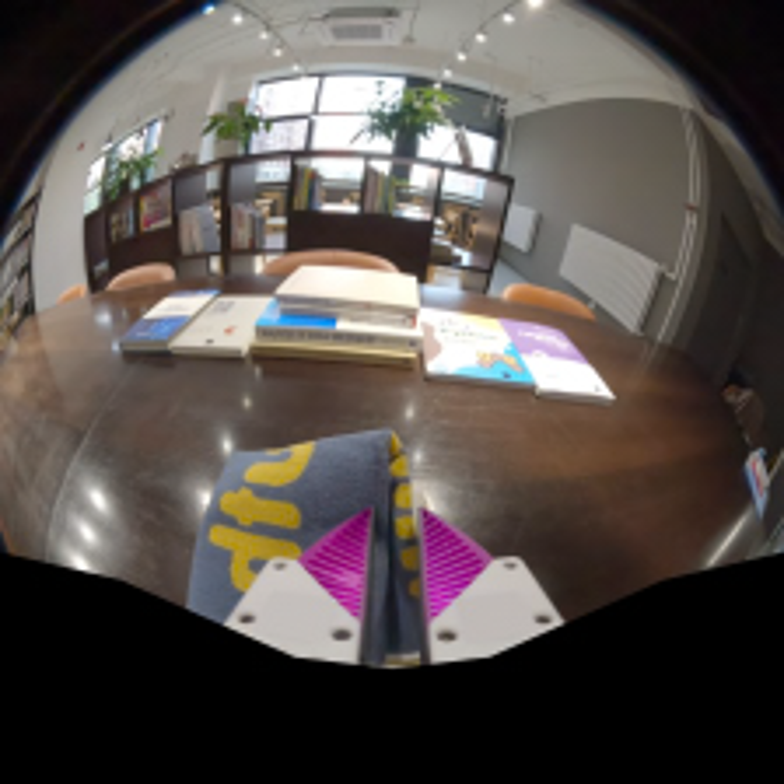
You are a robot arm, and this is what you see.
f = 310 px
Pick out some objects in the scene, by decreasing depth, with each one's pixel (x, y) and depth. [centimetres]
- dark wooden bookshelf: [264, 180]; 419.9 cm
- white radiator: [617, 278]; 211.4 cm
- orange chair: [551, 299]; 87.7 cm
- orange chair: [327, 257]; 81.5 cm
- book: [456, 348]; 52.1 cm
- book: [558, 369]; 51.5 cm
- book: [225, 327]; 47.4 cm
- book: [313, 288]; 46.6 cm
- book: [169, 320]; 45.7 cm
- book: [267, 348]; 44.0 cm
- book: [271, 327]; 42.9 cm

